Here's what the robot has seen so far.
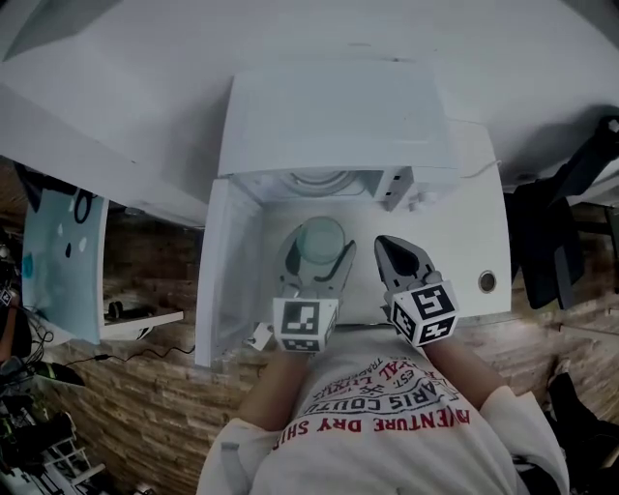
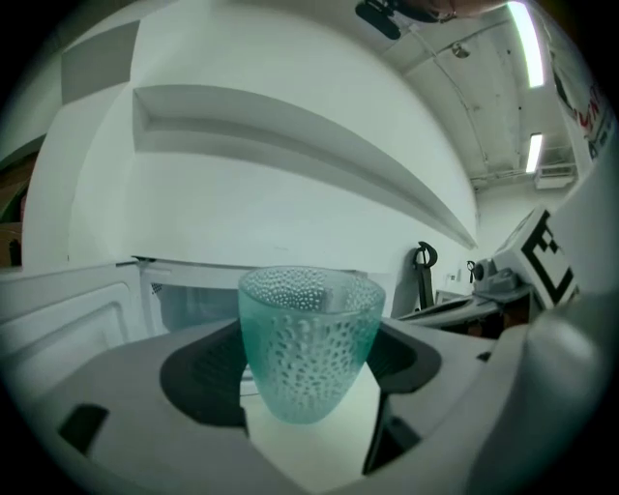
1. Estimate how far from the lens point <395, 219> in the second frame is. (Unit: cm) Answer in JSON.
{"value_cm": 77.6}
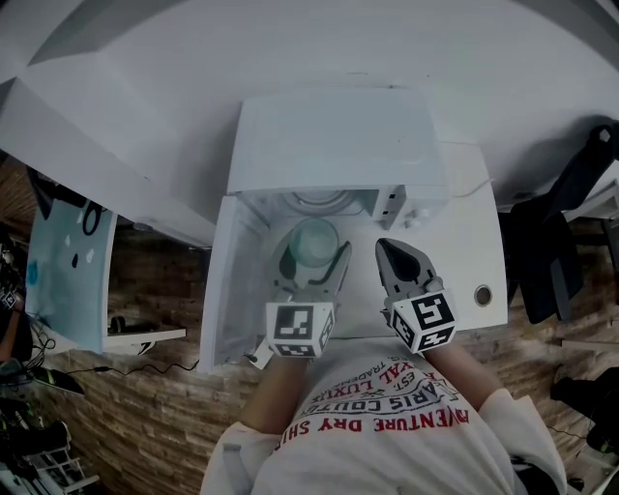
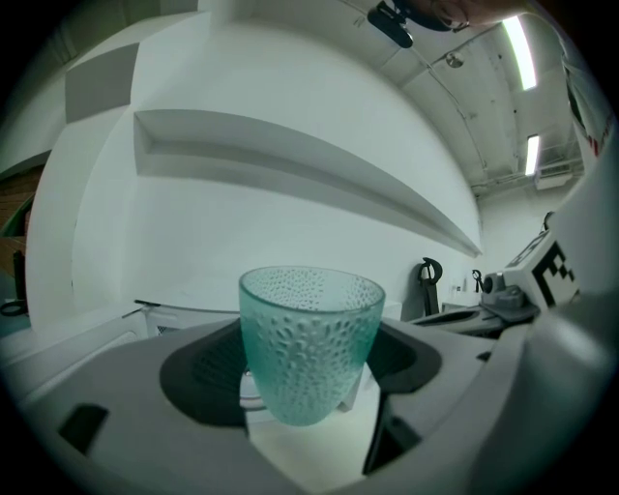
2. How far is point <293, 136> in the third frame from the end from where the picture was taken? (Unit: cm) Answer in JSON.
{"value_cm": 48.1}
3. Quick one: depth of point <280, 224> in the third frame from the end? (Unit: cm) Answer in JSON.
{"value_cm": 48.7}
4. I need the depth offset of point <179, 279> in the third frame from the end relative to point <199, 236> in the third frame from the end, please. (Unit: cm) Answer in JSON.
{"value_cm": -23.3}
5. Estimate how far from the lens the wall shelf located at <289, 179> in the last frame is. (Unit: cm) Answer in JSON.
{"value_cm": 51.6}
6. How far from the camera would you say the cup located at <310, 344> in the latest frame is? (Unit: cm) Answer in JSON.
{"value_cm": 4.2}
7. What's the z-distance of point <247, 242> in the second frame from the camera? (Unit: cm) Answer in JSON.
{"value_cm": 44.2}
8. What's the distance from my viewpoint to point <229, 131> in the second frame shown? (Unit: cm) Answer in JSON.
{"value_cm": 39.2}
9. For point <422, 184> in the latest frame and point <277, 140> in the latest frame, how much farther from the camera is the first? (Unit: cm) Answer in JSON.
{"value_cm": 27.8}
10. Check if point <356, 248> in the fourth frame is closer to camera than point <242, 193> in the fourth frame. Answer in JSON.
{"value": false}
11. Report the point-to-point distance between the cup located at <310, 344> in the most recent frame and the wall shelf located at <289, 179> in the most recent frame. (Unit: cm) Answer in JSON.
{"value_cm": 56.1}
